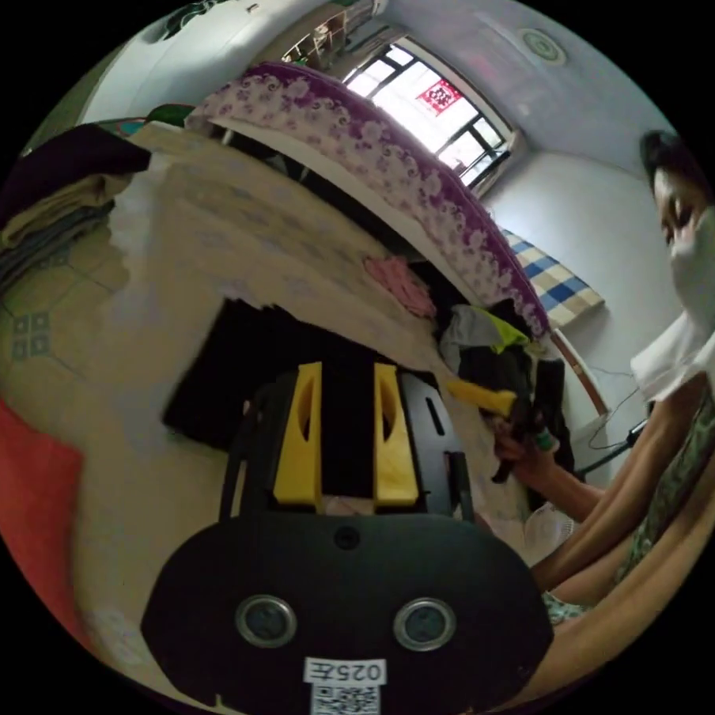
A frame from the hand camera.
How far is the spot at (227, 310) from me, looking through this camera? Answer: 0.351 metres
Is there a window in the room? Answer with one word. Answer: Yes
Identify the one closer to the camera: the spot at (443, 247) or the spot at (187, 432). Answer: The spot at (187, 432)
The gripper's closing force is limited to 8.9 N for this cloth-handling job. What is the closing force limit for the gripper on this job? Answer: The gripper's closing force is limited to 8.9 N.
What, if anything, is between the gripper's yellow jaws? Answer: Nothing clearly gripped; black cloth lies beyond
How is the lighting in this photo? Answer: The room is fairly dim, with bright daylight coming through the window.
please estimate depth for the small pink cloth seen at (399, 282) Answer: 1.062 metres
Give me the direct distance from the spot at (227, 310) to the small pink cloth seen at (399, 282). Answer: 0.885 metres
